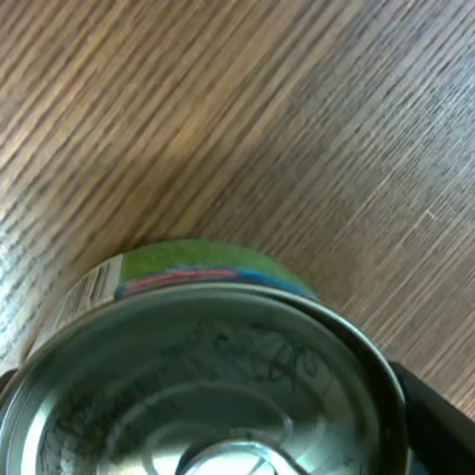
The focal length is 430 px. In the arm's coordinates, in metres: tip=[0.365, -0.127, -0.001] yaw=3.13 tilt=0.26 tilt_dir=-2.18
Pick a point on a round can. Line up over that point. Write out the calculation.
Round can: pixel (198, 374)
Where the gripper would land: (205, 389)
Offset right in the picture: about -0.003 m
Offset up in the picture: about 0.015 m
Picture right, in the arm's axes = (cos(yaw), sin(yaw)) = (cos(3.13), sin(3.13)) = (-1.000, 0.012)
Picture up, in the arm's axes = (-sin(yaw), cos(yaw)) = (-0.012, -1.000)
Move = offset right * picture right + offset up * picture up = -0.003 * (-1.000, 0.012) + 0.015 * (-0.012, -1.000) = (0.003, -0.015) m
Target = tip + move = (0.365, -0.127) + (0.003, -0.015) = (0.368, -0.142) m
Length of the move = sqrt(0.003^2 + (-0.015)^2) = 0.015 m
Lined up to begin with (within 0.02 m)? 0.015 < 0.02, so yes
